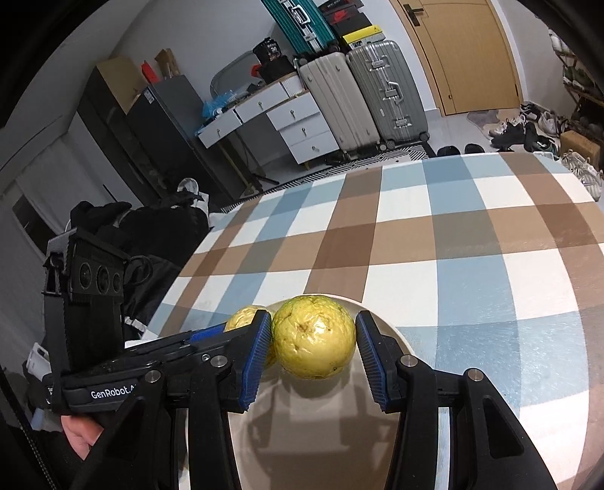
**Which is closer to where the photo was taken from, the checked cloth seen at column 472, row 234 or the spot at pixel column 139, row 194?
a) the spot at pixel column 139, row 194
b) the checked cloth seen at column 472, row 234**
b

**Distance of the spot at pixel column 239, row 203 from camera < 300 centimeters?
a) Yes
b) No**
a

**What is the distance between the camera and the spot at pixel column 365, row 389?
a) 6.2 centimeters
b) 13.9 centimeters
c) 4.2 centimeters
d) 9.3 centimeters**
b

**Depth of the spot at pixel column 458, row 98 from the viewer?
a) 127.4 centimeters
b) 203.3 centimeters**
a

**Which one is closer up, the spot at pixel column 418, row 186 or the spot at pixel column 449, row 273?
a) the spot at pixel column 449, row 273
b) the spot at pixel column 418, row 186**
a

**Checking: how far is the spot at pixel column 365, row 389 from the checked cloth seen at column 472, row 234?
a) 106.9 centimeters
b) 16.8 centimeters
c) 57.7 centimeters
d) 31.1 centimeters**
b

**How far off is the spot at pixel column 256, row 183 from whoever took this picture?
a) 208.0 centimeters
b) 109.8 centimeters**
a

